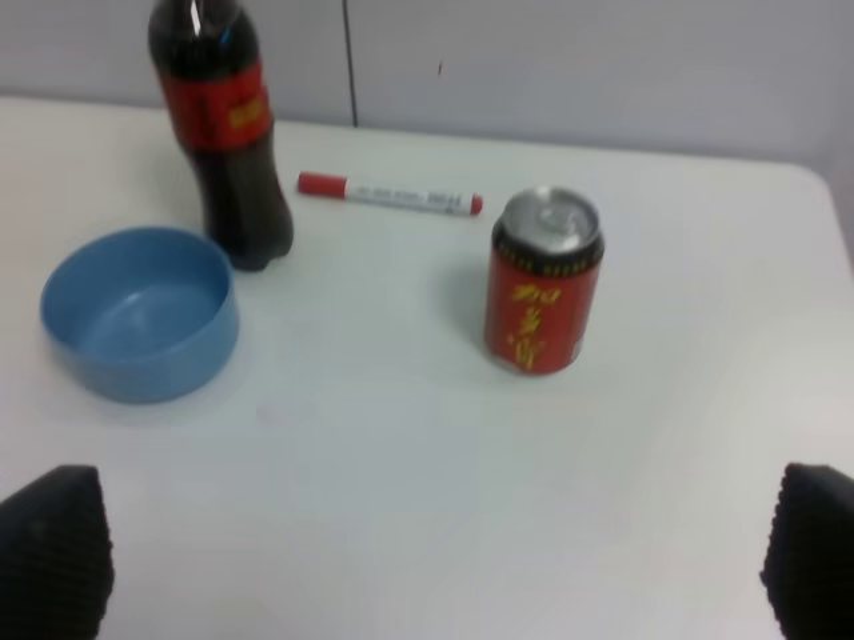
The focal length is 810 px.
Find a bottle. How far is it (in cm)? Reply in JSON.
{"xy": [203, 40], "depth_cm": 44.3}
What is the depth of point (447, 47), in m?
0.662
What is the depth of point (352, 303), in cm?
57.7
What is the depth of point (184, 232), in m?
0.536
